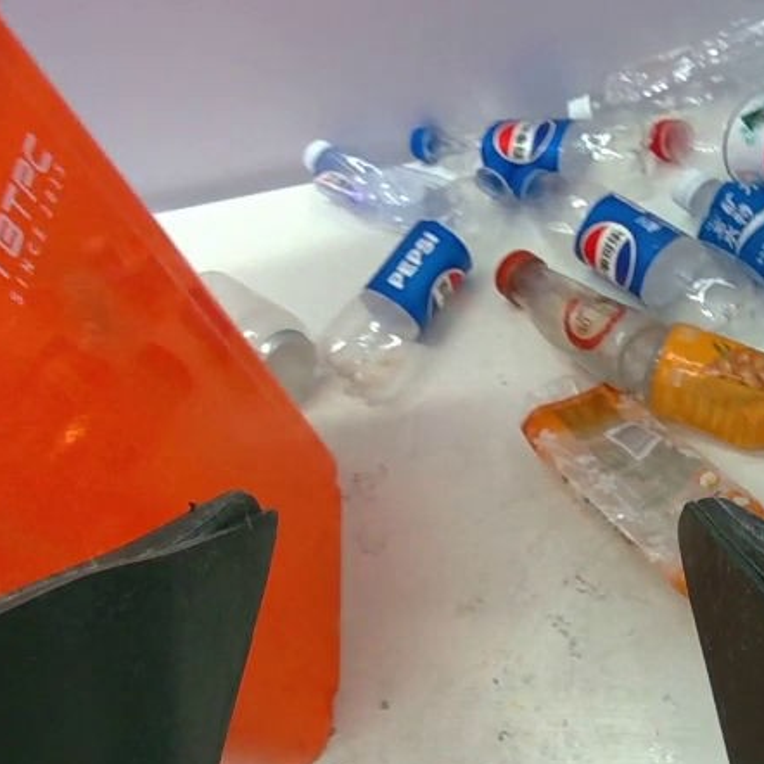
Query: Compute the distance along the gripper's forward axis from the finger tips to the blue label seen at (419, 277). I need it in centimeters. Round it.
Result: 37 centimeters
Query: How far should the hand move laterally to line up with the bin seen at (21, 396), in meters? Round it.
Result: left: 0.16 meters
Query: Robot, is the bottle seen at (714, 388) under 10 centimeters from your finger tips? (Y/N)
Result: N
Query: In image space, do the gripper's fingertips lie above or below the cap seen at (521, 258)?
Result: below
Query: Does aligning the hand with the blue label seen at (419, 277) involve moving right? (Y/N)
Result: N
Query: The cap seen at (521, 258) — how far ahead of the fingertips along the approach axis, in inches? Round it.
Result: 15 inches
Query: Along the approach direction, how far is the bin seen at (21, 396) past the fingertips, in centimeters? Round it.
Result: 9 centimeters
